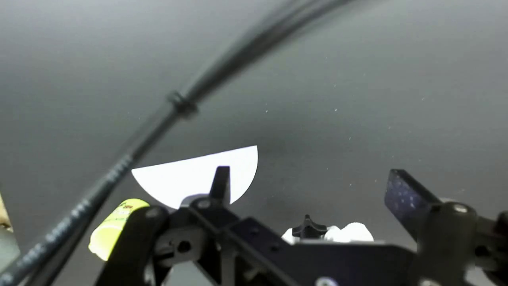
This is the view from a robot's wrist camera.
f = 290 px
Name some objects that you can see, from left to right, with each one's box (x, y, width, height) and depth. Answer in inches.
- yellow plastic bottle: [89, 198, 60, 63], 21.4 in
- white object: [132, 146, 126, 63], 23.4 in

